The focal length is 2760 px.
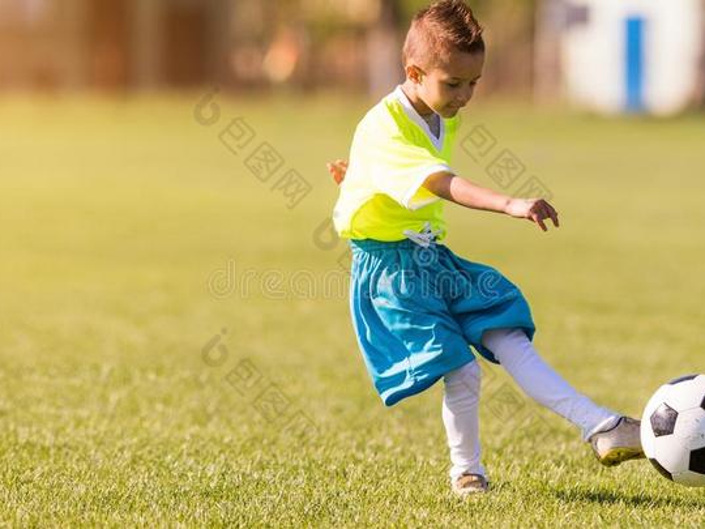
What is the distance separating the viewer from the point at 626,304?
70.7 ft

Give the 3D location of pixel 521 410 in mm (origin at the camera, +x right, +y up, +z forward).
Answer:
(863, -746, 14058)

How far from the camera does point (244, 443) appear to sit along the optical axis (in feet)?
40.6

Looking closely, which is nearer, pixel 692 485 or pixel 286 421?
pixel 692 485

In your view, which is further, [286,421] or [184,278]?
[184,278]

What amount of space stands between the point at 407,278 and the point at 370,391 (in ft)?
16.8

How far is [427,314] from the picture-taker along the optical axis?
33.0 ft

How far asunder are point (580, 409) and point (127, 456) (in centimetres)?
260

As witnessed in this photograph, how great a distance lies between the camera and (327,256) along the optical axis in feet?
89.3

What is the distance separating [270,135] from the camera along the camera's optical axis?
63824 millimetres

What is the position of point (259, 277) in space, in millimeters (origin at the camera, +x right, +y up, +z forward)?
(-826, -116, 24396)

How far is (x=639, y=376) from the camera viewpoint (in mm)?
16116

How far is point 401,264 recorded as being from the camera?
1019cm

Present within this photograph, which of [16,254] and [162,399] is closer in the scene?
[162,399]

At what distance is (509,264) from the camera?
2635 centimetres

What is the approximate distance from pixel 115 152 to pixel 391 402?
47.4m

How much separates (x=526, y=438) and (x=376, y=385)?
2675 mm

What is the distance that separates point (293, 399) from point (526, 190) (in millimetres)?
24988

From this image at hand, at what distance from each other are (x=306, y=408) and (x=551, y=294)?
860cm

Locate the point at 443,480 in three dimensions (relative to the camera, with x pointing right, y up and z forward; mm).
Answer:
(359, -851, 10889)

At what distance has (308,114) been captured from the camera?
76196 millimetres

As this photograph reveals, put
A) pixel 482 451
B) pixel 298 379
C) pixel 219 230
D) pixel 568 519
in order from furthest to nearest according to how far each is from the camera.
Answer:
1. pixel 219 230
2. pixel 298 379
3. pixel 482 451
4. pixel 568 519

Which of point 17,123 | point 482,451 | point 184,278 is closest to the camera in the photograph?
point 482,451
